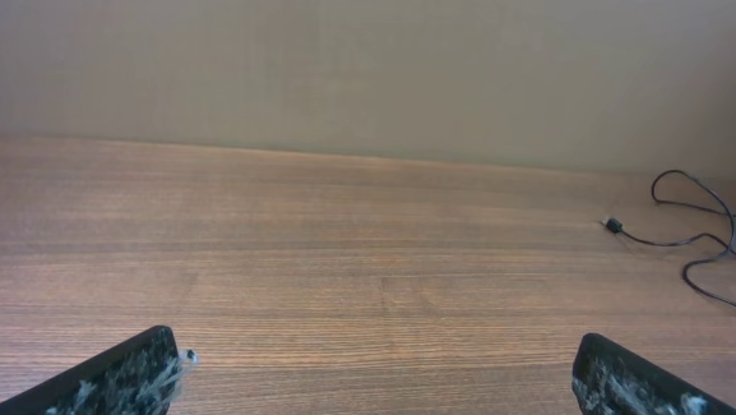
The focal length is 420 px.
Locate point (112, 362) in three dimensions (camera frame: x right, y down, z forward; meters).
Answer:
(-0.046, 0.028, 0.075)

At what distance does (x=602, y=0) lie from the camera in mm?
565

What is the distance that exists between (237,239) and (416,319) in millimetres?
195

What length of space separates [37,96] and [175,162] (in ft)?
0.66

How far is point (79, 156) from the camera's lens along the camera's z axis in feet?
1.74

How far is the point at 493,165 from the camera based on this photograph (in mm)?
661

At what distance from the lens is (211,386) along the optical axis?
27.5 cm

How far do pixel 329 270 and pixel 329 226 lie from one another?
0.07m

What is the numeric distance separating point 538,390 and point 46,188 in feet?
1.72

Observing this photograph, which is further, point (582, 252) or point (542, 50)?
point (542, 50)

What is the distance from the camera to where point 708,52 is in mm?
618

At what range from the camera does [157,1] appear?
51.1cm

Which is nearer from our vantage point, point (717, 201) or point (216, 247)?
point (216, 247)

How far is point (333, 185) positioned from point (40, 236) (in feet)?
0.99

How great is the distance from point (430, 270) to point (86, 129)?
0.51 metres

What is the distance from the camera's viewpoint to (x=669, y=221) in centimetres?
56.1

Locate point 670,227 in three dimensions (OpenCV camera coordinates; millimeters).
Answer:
(409, 28, 542)

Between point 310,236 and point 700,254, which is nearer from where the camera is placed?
point 310,236

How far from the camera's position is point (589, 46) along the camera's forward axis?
23.48 inches

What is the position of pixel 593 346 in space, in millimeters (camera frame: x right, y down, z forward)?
(49, 30, 87)

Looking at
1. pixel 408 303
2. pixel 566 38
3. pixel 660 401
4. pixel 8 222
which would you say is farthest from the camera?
pixel 566 38

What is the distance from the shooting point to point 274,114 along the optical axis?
0.60 metres

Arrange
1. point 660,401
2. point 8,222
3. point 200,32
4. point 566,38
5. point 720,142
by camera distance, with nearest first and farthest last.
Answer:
point 660,401 → point 8,222 → point 200,32 → point 566,38 → point 720,142
